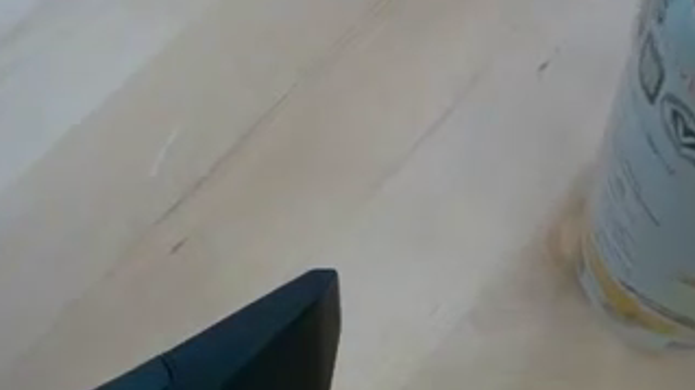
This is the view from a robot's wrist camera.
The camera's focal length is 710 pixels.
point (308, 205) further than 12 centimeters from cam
yep
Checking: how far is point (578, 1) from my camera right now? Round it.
Roughly 24 centimeters.
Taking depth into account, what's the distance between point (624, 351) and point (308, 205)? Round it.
I get 11 centimeters.
